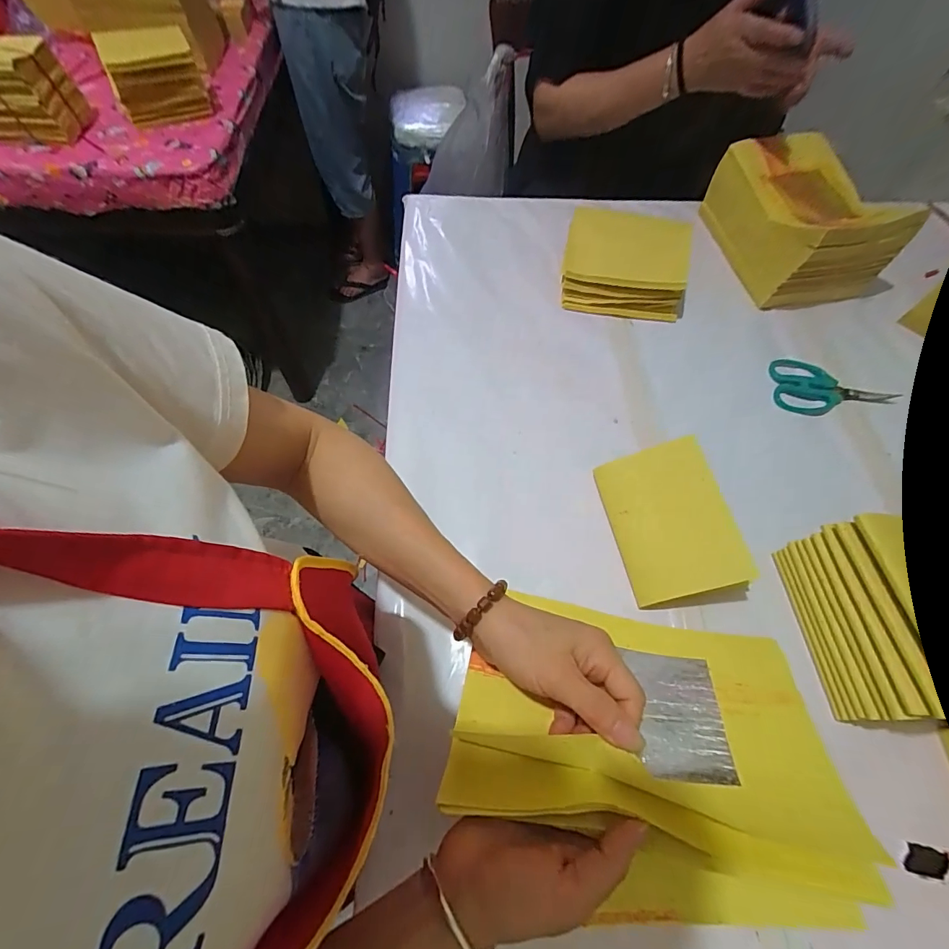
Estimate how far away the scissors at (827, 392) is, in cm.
56.6
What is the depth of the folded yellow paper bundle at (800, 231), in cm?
64.2
